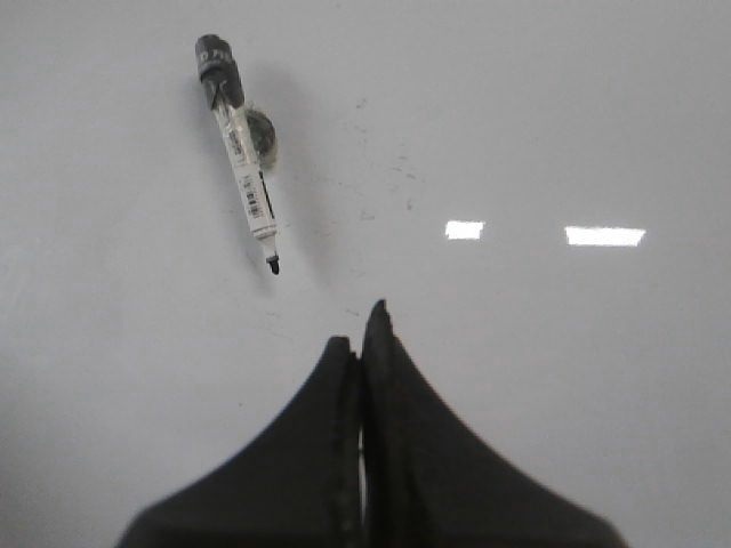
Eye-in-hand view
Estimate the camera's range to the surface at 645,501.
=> Around 12.2 inches.
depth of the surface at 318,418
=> Around 3.4 inches.
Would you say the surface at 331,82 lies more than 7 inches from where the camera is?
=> Yep.
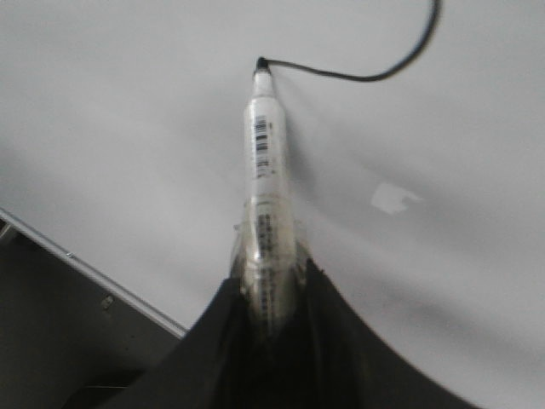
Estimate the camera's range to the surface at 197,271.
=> Around 10.8 inches.
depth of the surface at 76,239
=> Around 13.8 inches.
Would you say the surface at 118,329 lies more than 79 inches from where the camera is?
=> Nope.
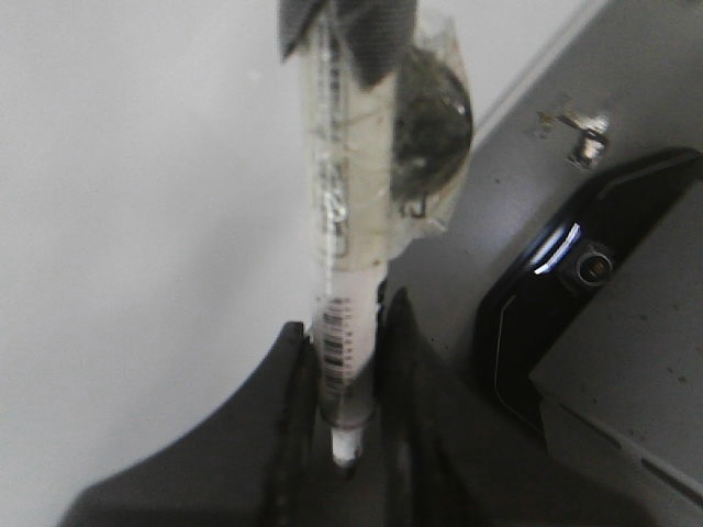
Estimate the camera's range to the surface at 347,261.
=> Around 3.7 inches.
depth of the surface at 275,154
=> Around 10.1 inches.
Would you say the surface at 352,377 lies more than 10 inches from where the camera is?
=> Nope.
